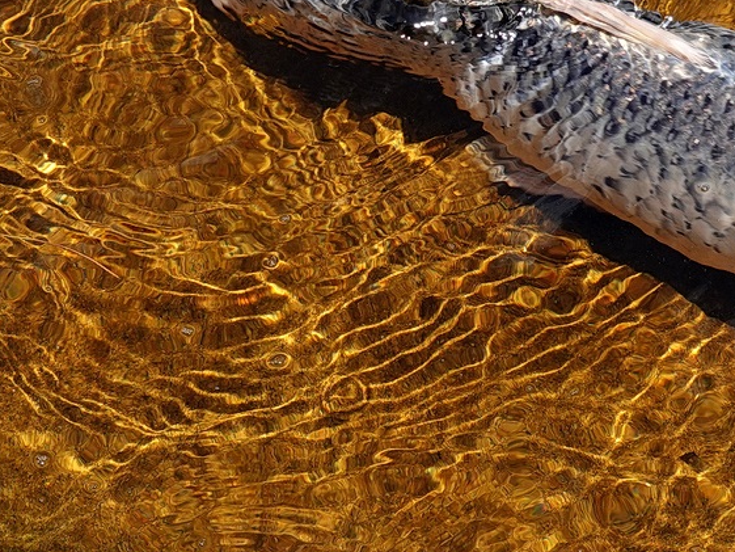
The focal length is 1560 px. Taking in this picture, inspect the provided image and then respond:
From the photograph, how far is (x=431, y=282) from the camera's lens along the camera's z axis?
497cm

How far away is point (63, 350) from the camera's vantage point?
15.9 ft

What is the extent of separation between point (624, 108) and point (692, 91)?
21 centimetres

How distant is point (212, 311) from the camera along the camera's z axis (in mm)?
4918

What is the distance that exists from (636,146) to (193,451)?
1638mm

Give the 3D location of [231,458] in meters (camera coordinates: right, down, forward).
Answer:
(-0.41, 0.54, 4.68)

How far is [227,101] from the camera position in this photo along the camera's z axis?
528cm

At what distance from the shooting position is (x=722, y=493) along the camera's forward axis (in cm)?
464

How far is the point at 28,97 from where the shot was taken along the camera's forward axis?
5.23 meters

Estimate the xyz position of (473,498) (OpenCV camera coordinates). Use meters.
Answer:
(0.30, 0.64, 4.64)

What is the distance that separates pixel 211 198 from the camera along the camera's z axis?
16.7 ft

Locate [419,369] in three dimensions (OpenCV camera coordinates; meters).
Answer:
(0.16, 0.28, 4.84)

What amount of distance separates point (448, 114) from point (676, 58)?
0.80m

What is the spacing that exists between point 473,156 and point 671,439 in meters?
1.12

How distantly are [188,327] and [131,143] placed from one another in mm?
706

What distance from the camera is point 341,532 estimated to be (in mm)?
4571

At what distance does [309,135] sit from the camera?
5235 millimetres

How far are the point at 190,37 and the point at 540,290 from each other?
1516 mm
